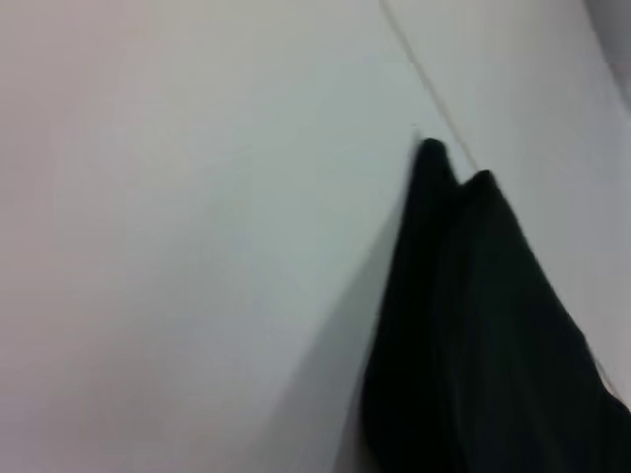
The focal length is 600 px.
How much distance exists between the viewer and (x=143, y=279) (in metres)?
0.151

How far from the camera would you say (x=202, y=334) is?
0.531 feet

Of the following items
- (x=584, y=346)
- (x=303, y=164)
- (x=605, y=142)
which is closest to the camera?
(x=303, y=164)

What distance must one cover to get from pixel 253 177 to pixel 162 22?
53mm

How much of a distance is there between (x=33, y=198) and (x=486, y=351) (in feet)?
0.595

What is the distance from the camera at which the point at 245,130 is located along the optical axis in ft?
0.639

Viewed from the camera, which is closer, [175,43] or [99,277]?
[99,277]

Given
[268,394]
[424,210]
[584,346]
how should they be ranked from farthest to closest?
[584,346]
[424,210]
[268,394]

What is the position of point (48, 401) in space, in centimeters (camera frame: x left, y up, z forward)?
(5.4, -3.4, 12.6)

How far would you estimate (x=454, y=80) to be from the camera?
1.150 feet

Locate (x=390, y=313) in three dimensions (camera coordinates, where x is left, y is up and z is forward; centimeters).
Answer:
(-3.2, -2.9, 23.1)

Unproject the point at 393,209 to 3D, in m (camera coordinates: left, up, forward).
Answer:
(-0.037, 0.013, 0.260)

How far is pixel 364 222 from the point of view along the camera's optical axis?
0.239 metres

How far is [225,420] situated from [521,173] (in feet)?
1.038

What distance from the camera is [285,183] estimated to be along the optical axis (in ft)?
0.674

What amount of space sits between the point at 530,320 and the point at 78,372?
0.237 m

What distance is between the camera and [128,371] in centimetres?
14.2

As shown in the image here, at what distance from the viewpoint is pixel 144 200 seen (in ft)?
0.515

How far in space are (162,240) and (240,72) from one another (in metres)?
0.072

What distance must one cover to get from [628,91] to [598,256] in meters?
0.541

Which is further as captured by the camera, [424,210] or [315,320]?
[424,210]

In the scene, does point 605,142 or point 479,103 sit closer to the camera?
point 479,103

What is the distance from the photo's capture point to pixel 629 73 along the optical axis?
36.34 inches
